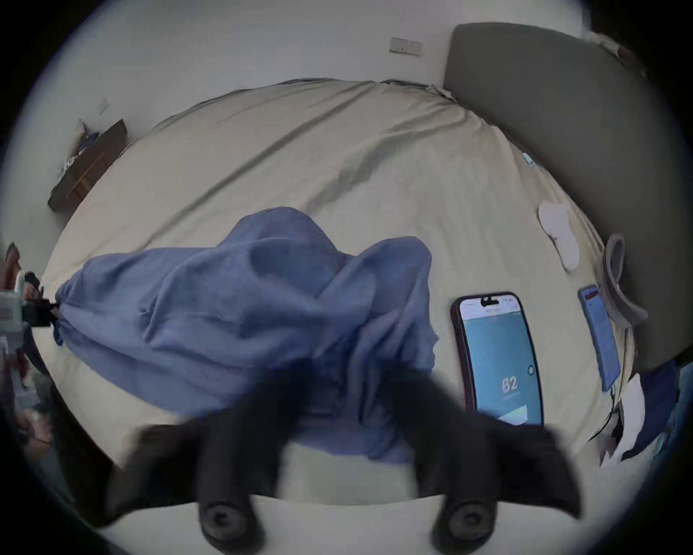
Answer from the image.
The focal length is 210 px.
Input: Looking at this photo, what's the depth of the lit phone near 498,361 in centimetres?
Output: Depth: 13.0 centimetres.
Input: Looking at this photo, what's the depth of pixel 432,153 in centimetres?
Output: Depth: 29.6 centimetres.
Input: Looking at this photo, what's the depth of pixel 396,208 in centimetres?
Output: Depth: 21.9 centimetres.
Input: Looking at this photo, what's the depth of pixel 253,109 in centimetres?
Output: Depth: 46.5 centimetres.
Input: Looking at this photo, what's the depth of pixel 500,328 in centimetres?
Output: Depth: 14.3 centimetres.
